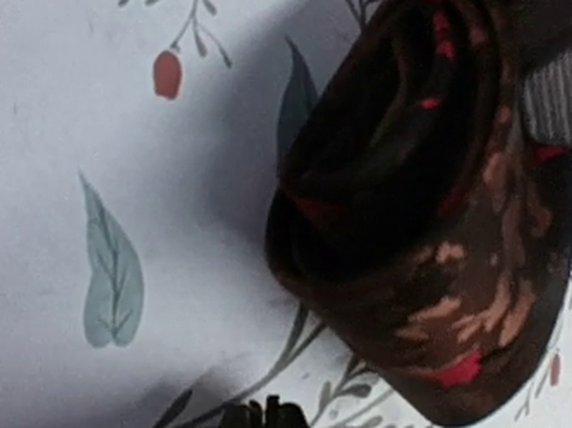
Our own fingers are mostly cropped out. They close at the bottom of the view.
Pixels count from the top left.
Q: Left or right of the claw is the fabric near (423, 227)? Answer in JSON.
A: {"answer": "right"}
